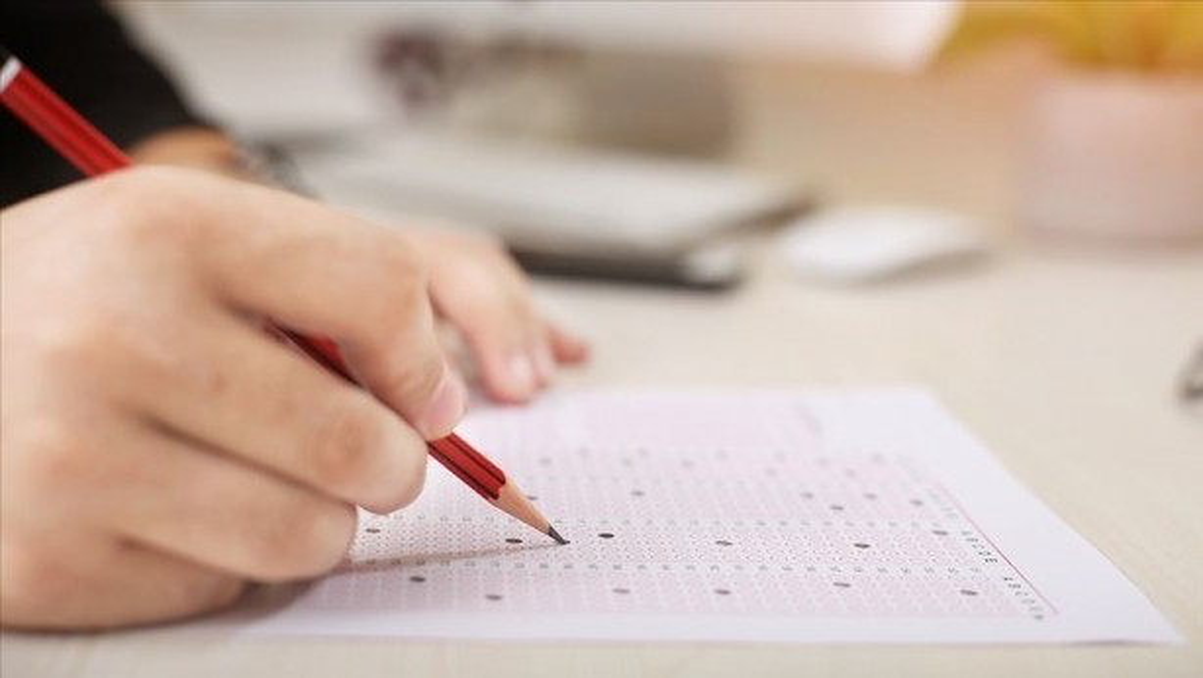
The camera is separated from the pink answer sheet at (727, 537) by 466 millimetres.
